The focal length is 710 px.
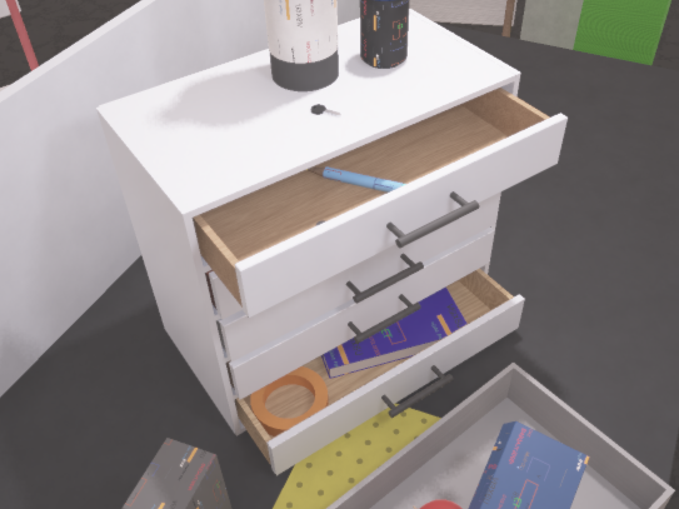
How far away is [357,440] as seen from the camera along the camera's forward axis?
1.02 m

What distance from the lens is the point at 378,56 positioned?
925mm

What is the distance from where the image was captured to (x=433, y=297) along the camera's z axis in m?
1.17

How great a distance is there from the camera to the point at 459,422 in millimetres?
985

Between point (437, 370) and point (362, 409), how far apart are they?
127 mm

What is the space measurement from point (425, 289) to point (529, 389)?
0.684 feet

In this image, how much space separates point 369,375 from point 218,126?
45.0 centimetres

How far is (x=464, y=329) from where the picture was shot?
105.7cm

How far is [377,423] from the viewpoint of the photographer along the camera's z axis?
1038 millimetres

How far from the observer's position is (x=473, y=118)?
0.99m

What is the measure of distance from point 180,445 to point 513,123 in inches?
23.00

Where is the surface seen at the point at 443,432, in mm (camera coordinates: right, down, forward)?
(142, 241, 965)

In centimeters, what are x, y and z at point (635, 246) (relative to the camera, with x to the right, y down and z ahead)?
(53.9, -1.4, 128.8)

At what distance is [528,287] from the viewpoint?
1.23 meters

